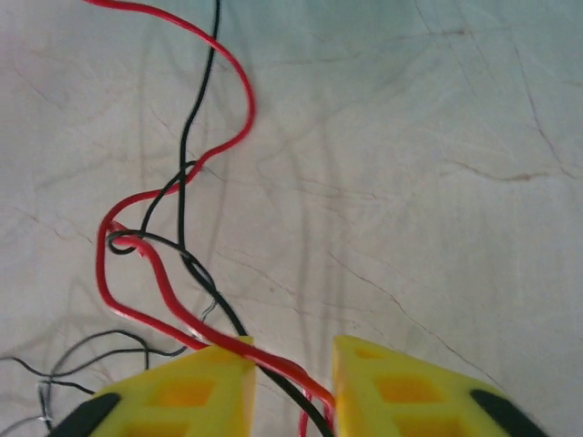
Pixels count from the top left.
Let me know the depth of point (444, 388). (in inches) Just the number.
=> 2.5
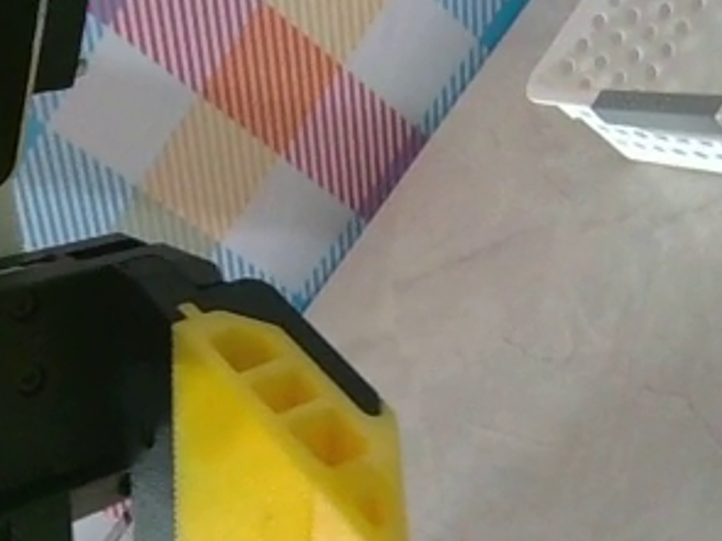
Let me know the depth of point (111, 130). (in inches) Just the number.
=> 29.6
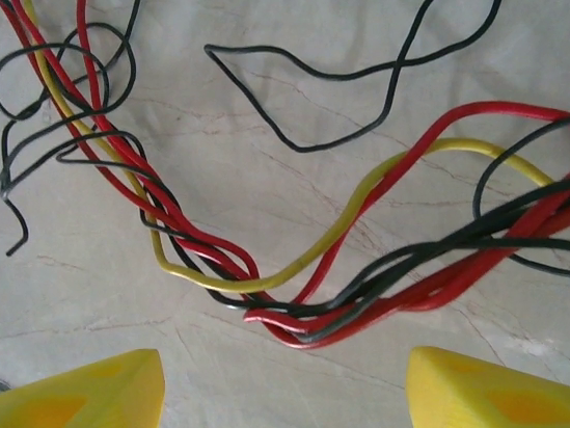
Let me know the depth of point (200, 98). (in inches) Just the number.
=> 5.7
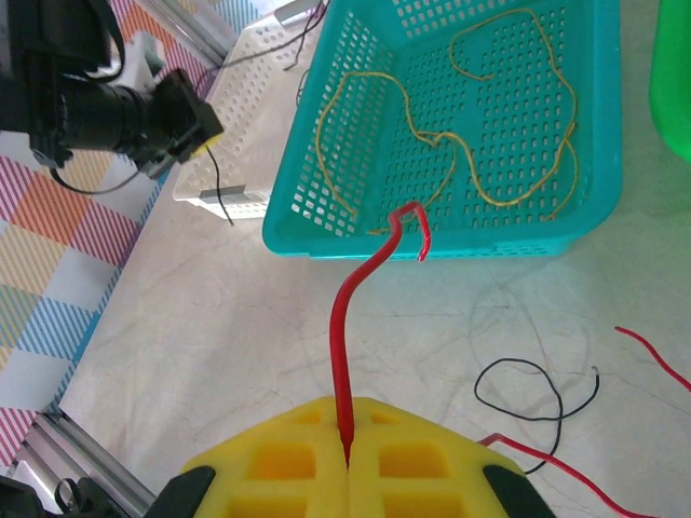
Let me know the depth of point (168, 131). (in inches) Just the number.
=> 15.6
